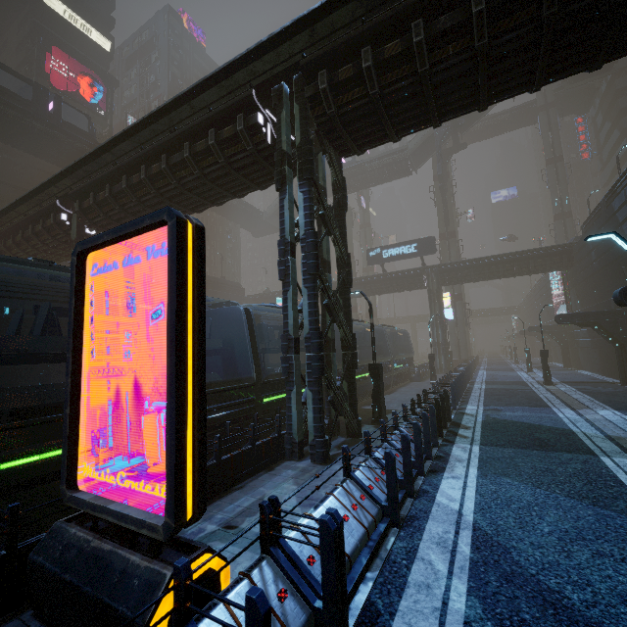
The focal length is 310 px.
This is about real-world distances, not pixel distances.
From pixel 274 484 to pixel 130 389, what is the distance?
157 inches

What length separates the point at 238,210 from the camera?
50219mm

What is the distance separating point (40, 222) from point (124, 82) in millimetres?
57723

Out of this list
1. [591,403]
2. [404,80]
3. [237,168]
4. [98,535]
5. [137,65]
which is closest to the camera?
[98,535]

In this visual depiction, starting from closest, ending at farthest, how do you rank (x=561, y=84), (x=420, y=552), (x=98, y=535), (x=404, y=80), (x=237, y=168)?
(x=98, y=535) < (x=420, y=552) < (x=404, y=80) < (x=237, y=168) < (x=561, y=84)

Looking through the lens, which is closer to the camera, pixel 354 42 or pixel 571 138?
pixel 354 42

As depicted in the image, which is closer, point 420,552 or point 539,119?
point 420,552

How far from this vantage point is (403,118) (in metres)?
9.77

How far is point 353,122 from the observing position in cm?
987

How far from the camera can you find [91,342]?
488 centimetres

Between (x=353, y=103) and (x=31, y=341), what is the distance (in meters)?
9.82

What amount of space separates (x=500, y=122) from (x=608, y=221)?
44.8 metres

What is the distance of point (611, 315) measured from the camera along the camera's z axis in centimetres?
2059

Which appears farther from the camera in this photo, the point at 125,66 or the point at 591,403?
the point at 125,66

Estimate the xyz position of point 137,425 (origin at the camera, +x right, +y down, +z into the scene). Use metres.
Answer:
(-3.79, 2.42, 6.76)

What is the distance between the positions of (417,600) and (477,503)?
302 centimetres

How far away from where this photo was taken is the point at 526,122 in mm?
55062

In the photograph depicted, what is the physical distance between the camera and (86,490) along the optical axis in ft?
14.9

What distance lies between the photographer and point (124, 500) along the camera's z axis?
429cm

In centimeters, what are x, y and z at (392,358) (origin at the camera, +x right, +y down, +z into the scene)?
(629, 356, 2502)

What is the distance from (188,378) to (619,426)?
14.8 metres

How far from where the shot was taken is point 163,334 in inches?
328

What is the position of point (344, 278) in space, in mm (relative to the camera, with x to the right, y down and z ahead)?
(1113, -1254, 11305)
